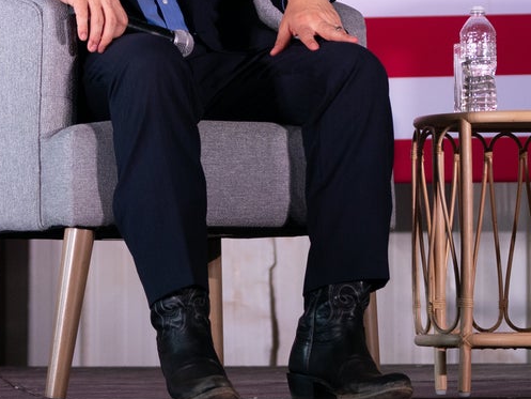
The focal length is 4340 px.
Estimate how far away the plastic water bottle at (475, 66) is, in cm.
805.5
